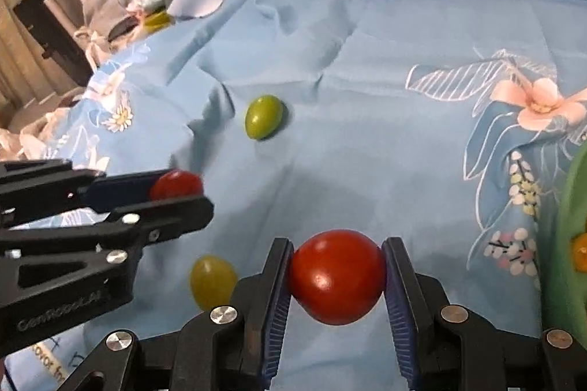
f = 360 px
If you ran a tape measure from the lens to each object, which of the brighter red round tomato at [337, 269] or the yellow-green grape-like fruit at [267, 111] would give the smaller reading?
A) the yellow-green grape-like fruit
B) the brighter red round tomato
Answer: B)
With focus locked on the yellow-green grape-like fruit at [267, 111], does the brighter red round tomato at [337, 269] sit in front of the focus or behind the focus?
A) behind the focus
B) in front of the focus
Answer: B)
